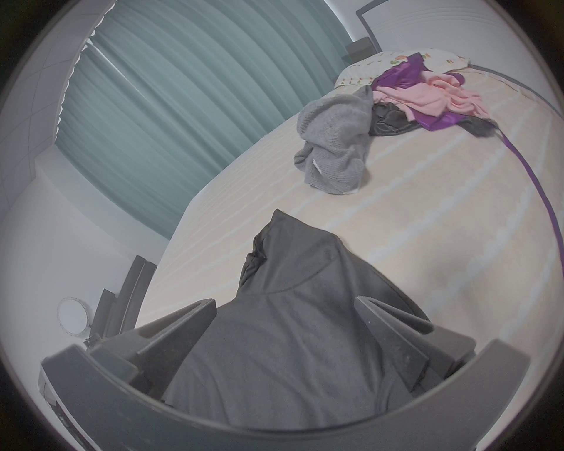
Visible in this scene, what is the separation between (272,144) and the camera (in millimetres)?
687

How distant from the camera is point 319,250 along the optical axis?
0.197 m

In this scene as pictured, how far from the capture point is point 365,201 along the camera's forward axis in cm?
20.7

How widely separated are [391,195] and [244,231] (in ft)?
1.000

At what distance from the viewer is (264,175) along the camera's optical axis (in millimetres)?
496

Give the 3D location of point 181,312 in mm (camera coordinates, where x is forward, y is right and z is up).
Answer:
(65, -53, -46)

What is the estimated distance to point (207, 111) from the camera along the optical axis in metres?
1.054

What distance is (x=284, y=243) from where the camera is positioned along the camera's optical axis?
243mm

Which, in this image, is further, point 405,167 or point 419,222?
point 405,167

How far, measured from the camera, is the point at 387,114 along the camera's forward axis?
240mm

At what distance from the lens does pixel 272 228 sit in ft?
0.916

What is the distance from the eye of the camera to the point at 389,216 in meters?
0.171

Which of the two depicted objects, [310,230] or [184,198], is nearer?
[310,230]

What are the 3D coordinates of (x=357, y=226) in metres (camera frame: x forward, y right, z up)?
(0.194, 0.103, -0.002)

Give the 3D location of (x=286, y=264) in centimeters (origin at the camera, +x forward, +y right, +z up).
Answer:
(21.9, 0.7, -5.7)

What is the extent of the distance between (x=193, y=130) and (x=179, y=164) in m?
0.410

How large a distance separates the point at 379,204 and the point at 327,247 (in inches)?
3.77

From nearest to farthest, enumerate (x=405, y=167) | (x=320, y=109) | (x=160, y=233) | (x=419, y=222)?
1. (x=419, y=222)
2. (x=405, y=167)
3. (x=320, y=109)
4. (x=160, y=233)

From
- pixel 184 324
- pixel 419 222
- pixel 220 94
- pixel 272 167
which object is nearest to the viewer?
pixel 184 324

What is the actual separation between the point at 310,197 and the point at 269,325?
225 millimetres

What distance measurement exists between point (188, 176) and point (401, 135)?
179.8cm
